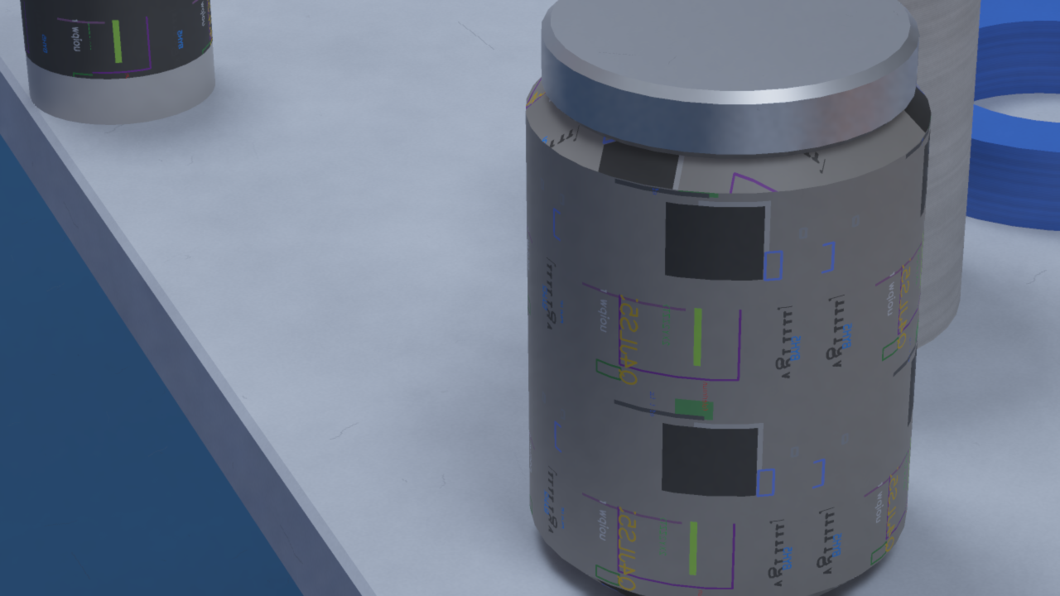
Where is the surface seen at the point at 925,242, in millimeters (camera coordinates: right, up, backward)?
(100, 14, -719)

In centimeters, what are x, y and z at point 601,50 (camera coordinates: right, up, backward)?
(1.5, 5.1, -58.7)

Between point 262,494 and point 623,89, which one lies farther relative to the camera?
point 262,494

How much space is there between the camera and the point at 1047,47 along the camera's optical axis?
0.869 meters

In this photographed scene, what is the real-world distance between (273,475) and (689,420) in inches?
5.22

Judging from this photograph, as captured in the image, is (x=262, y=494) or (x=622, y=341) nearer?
(x=622, y=341)

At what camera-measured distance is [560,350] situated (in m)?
0.612

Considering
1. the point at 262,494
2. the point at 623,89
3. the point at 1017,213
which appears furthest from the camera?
the point at 1017,213

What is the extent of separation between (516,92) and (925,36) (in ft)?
0.707

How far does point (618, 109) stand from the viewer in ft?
1.893

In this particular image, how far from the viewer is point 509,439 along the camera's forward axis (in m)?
0.694

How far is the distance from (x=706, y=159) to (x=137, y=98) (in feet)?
1.064

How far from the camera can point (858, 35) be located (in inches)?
23.35

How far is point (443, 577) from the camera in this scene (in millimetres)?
640

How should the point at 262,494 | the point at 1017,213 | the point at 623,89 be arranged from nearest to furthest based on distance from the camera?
the point at 623,89
the point at 262,494
the point at 1017,213

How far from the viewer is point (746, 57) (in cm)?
58.3

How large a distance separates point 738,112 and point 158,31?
0.325 meters

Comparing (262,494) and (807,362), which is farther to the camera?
(262,494)

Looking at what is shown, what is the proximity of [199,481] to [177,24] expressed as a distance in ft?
5.306

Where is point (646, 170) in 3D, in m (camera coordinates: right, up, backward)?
(0.024, 0.026, -0.578)

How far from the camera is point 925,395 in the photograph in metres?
0.711

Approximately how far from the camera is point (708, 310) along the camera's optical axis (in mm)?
586

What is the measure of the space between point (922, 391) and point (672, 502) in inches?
4.95
